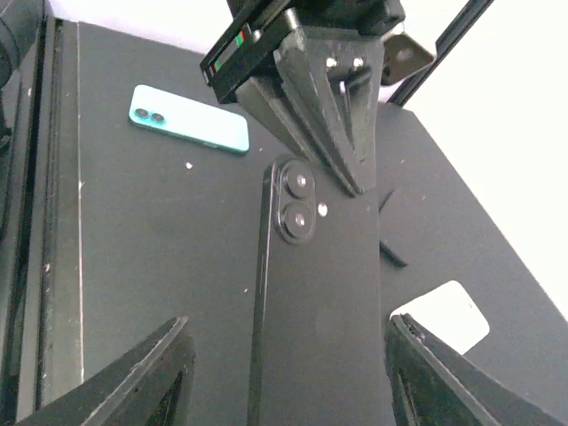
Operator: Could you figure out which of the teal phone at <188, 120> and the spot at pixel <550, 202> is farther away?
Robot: The spot at pixel <550, 202> is further.
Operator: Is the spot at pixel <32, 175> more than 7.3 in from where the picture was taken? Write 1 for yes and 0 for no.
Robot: 1
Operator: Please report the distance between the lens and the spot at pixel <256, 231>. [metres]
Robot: Depth: 0.38 m.
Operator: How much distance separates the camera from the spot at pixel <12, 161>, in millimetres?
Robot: That's 298 mm.
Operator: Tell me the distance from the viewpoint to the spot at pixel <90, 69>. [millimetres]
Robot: About 414 mm from the camera.
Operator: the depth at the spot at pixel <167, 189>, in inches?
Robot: The depth is 14 in.
